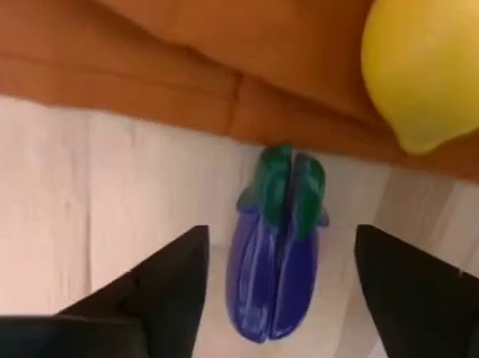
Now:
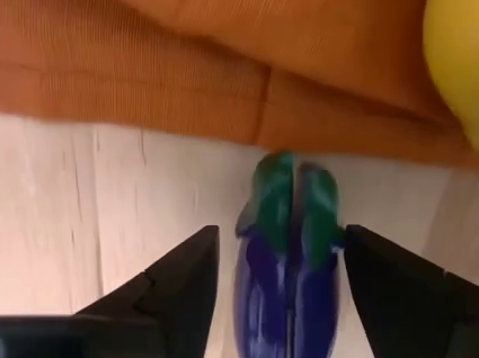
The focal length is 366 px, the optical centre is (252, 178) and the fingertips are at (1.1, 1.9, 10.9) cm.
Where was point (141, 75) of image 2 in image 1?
[133, 73]
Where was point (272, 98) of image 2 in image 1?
[242, 99]
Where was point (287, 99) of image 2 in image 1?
[256, 101]
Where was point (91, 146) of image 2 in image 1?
[88, 130]
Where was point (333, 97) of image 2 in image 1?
[293, 101]
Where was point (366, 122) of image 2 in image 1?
[321, 122]
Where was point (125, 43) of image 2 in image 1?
[120, 46]
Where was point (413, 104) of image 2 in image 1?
[356, 109]
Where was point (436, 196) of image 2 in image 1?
[380, 187]
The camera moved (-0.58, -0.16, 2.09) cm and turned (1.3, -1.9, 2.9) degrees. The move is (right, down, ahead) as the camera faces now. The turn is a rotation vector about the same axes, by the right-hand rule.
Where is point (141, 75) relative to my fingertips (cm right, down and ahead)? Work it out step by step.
Match in image 1: (133, 73)
Lens distortion: small, but the parallax is too slight for a reliable depth
Depth by eye: about 9.9 cm
Right of the camera = (x - centre x) * depth / focal length = (141 - 252) * 9.9 / 366 = -3.0 cm
Down from the camera = (y - centre y) * depth / focal length = (75 - 178) * 9.9 / 366 = -2.8 cm
From the fingertips = (right, down, depth) - fingertips = (-3.0, -2.8, 9.9) - (1.1, 1.9, 10.9) = (-4.1, -4.7, -1.0) cm
Between the fingers? no
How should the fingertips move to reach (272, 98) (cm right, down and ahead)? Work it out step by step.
Match in image 1: (242, 99)
Lens distortion: small
Corrected for the turn = (242, 99) rotated by (-1.3, 1.9, -2.9) degrees = (250, 108)
Shift in x = 250 - 272 = -22 px
Pixels from centre = 250 - 252 = -2 px
Depth = (focal length * move right - pixels from centre * move ahead) / shift = (366 * (-0.58) - (-2) * 2.09) / (-22) = (-212.28 - (-4.18)) / (-22) = -208.1 / (-22) = 9.5 cm
Right of the camera = (x - centre x) * depth / focal length = (272 - 252) * 9.5 / 366 = 0.5 cm
Down from the camera = (y - centre y) * depth / focal length = (98 - 178) * 9.5 / 366 = -2.1 cm
From the fingertips = (right, down, depth) - fingertips = (0.5, -2.1, 9.5) - (1.1, 1.9, 10.9) = (-0.6, -4.0, -1.4) cm
Between the fingers? no
